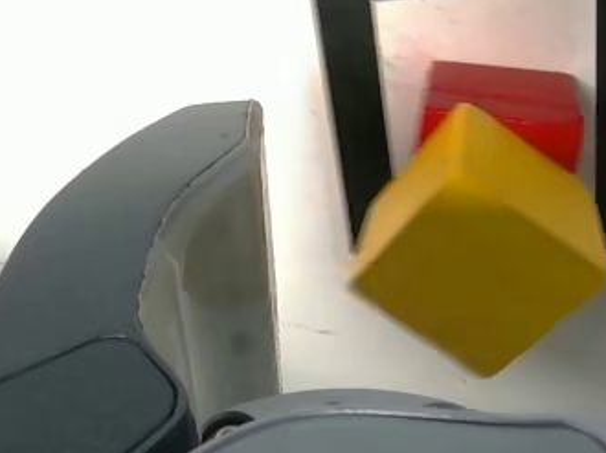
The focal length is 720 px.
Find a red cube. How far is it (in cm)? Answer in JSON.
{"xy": [504, 103], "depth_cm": 18.8}
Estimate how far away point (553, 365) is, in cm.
25.4
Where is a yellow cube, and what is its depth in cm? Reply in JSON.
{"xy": [482, 241], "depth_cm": 15.1}
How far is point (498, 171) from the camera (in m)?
0.156
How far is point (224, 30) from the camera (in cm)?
23.2
